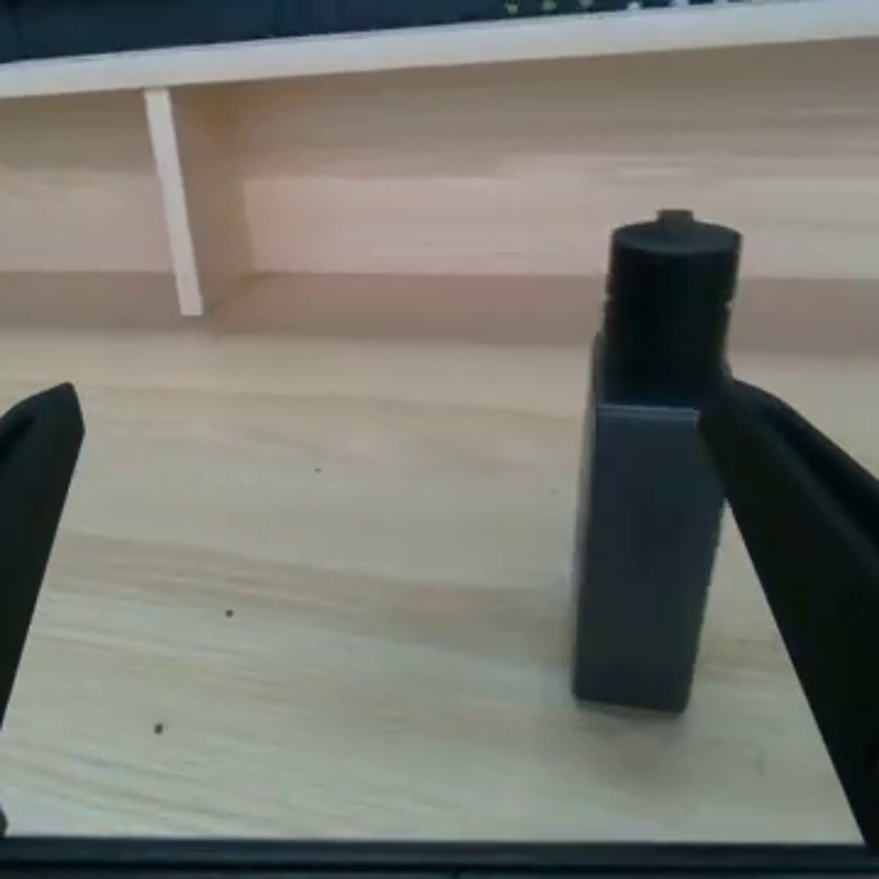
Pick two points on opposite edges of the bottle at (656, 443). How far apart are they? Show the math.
Physical size ≈ 13.8 cm
Edges: (631, 706), (679, 210)
Size in pixels = sqrt((679 - 631)^2 + (706 - 210)^2) = 498 px
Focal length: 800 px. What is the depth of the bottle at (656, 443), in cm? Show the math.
Distance from the camera = focal length * physical size / size in pixels = 800 * 13.8 / 498 = 22.2 cm
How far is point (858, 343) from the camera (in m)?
0.419
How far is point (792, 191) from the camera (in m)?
0.477
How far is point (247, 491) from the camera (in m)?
0.355
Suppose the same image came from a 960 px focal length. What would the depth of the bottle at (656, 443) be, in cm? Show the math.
Distance from the camera = focal length * physical size / size in pixels = 960 * 13.8 / 498 = 26.6 cm
